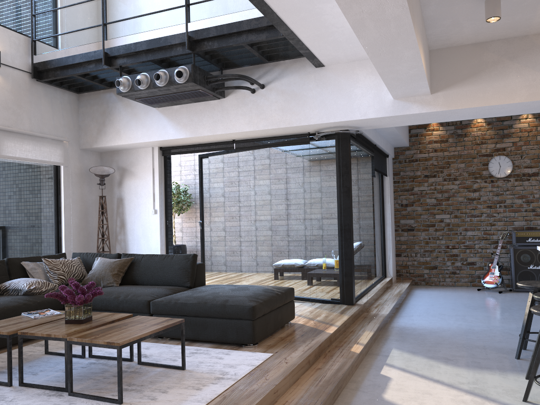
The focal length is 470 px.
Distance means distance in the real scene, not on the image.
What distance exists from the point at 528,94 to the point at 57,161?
212 inches

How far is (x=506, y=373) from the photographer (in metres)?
3.58

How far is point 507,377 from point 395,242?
4821 millimetres

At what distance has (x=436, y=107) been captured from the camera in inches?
182

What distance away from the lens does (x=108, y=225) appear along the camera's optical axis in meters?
6.65

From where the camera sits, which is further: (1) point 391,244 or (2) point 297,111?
(1) point 391,244

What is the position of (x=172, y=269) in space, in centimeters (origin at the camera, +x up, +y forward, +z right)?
(-62, 486, -102)

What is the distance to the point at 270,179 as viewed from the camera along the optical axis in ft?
20.4

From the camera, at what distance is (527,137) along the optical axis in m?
7.49

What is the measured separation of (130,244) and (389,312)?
3.57 metres

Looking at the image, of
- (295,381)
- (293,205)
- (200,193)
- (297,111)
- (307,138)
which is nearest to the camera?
(295,381)

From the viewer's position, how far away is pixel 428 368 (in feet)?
12.3

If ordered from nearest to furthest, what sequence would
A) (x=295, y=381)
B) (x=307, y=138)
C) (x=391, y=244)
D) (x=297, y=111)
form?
(x=295, y=381) < (x=297, y=111) < (x=307, y=138) < (x=391, y=244)

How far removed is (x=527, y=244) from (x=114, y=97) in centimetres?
641

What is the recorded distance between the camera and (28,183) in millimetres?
5682

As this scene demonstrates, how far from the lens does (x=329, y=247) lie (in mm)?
5651

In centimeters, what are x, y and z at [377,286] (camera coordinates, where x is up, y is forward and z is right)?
(-112, 683, 157)

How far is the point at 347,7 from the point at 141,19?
3.17 metres

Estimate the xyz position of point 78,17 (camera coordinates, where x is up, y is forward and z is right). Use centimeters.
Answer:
(223, 540, -222)

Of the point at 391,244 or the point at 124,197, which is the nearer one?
the point at 124,197

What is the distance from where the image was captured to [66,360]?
2861 mm

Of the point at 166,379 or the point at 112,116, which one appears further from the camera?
the point at 112,116

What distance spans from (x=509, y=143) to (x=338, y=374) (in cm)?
587
